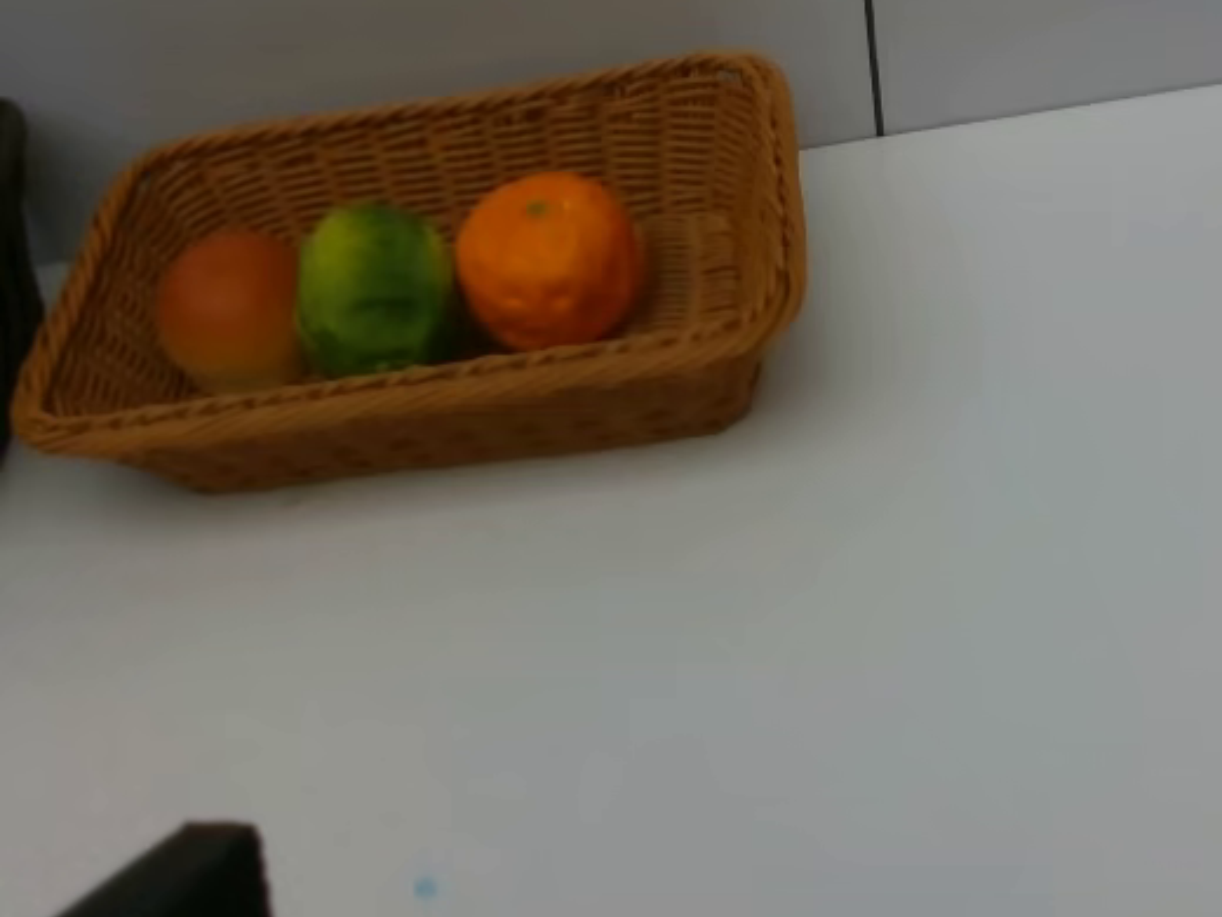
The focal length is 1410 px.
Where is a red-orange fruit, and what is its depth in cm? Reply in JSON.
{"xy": [226, 304], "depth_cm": 54.2}
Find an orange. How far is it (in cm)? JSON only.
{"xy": [546, 259], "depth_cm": 53.6}
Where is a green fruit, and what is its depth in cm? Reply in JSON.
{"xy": [372, 288], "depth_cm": 52.0}
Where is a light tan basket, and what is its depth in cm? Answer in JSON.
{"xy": [473, 405], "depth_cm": 49.1}
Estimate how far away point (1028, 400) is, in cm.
53.4
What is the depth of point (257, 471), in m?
0.542
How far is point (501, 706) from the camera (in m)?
0.473
